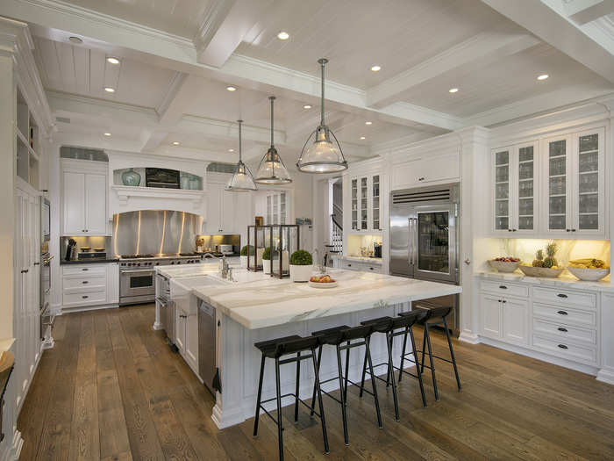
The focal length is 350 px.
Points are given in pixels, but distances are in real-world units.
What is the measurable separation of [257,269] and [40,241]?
2232 mm

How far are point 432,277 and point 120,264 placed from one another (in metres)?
5.21

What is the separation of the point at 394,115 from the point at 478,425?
3.25 metres

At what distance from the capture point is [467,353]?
400 cm

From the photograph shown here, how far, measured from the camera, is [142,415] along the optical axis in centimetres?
271

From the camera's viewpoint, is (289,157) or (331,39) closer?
(331,39)

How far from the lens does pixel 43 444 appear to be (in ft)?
7.68

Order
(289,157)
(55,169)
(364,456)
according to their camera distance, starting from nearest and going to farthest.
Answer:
1. (364,456)
2. (55,169)
3. (289,157)

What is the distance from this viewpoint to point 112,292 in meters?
6.19

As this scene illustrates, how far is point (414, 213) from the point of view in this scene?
503 centimetres

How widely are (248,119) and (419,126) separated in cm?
235

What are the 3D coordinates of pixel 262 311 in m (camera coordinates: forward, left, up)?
(2.23, 0.28, -0.51)

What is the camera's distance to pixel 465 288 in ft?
14.5

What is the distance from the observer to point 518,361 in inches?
148

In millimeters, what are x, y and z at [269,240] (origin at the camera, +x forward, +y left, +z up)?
(3922, 414, -107)

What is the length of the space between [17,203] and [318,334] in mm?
2338

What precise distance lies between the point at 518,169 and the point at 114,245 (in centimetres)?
676

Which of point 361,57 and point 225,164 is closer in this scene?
point 361,57

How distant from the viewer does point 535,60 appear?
322 centimetres

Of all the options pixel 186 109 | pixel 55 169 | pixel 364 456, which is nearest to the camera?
pixel 364 456

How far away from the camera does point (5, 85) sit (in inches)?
89.5

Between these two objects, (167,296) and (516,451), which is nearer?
(516,451)

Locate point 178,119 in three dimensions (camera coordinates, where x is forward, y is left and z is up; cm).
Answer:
(447, 163, 140)
